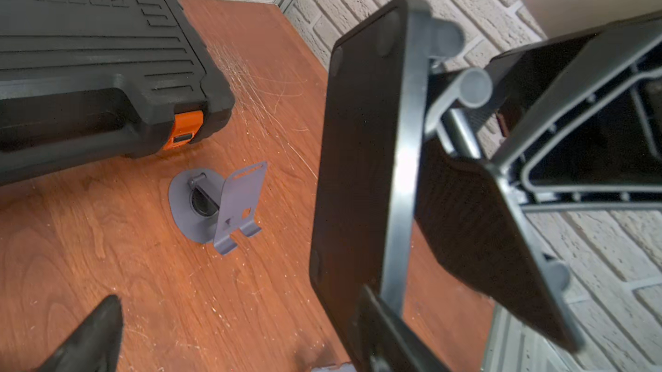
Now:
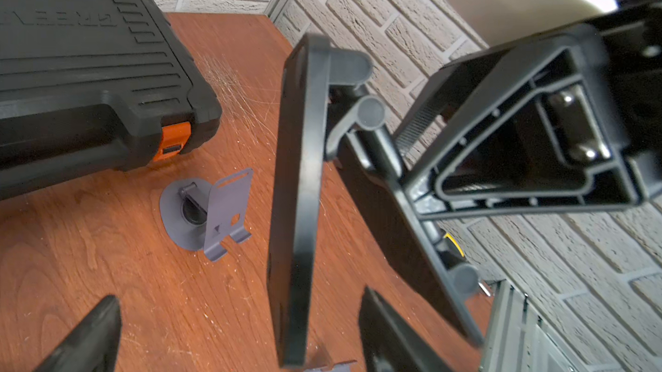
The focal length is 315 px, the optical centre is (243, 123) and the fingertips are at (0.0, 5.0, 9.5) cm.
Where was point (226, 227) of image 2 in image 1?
[237, 220]
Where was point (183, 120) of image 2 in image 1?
[196, 108]
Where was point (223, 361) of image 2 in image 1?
[231, 356]
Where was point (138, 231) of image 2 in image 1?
[147, 221]
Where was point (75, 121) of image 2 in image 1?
[85, 104]
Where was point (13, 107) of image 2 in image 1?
[22, 87]
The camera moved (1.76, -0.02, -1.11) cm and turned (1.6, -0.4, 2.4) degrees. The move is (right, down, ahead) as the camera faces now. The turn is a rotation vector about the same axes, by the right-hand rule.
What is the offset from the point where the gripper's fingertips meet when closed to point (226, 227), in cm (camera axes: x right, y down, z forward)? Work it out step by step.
In image 1: (237, 220)
Lens distortion: small
Without the rotation = (237, 220) rotated by (-1.6, 0.4, -2.4) degrees = (243, 230)
Parallax in x = 243 - 226 = 17 px
Pixels from centre = 243 - 243 = 0 px
Depth = (focal length * move right - pixels from centre * move ahead) / parallax = (315 * 1.76 - 0 * (-1.11)) / 17 = (554.4 - 0) / 17 = 554.4 / 17 = 32.6 cm
Right of the camera ≈ -1.7 cm
Down from the camera ≈ 10.0 cm
Offset = (right, down, depth) - fingertips = (-1.7, 10.0, 32.6) - (0.0, 5.0, 9.5) = (-1.7, 5.0, 23.1) cm
Between the fingers? no
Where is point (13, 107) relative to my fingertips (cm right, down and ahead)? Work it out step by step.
In image 1: (22, 87)
Lens distortion: small
Without the rotation = (22, 87) rotated by (-1.6, 0.4, -2.4) degrees = (25, 105)
Parallax in x = 25 - 13 = 12 px
Pixels from centre = 25 - 243 = -218 px
Depth = (focal length * move right - pixels from centre * move ahead) / parallax = (315 * 1.76 - (-218) * (-1.11)) / 12 = (554.4 - 241.98) / 12 = 312.42 / 12 = 26.0 cm
Right of the camera = (x - centre x) * depth / focal length = (13 - 243) * 26.0 / 315 = -19.0 cm
Down from the camera = (y - centre y) * depth / focal length = (107 - 123) * 26.0 / 315 = -1.3 cm
Offset = (right, down, depth) - fingertips = (-19.0, -1.3, 26.0) - (0.0, 5.0, 9.5) = (-19.0, -6.3, 16.5) cm
Between the fingers? no
